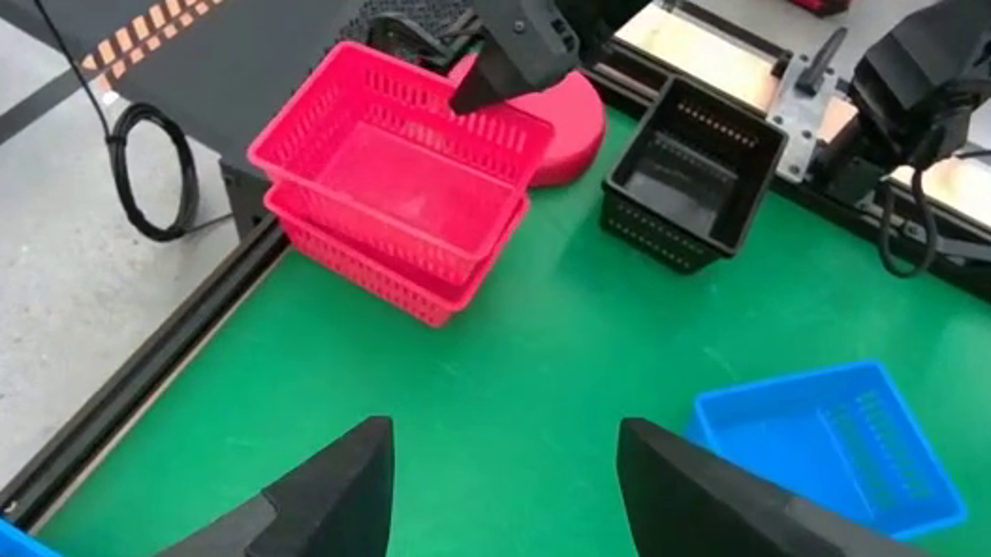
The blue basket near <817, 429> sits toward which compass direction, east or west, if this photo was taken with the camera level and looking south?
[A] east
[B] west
B
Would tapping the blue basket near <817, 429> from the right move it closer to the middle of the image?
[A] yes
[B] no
A
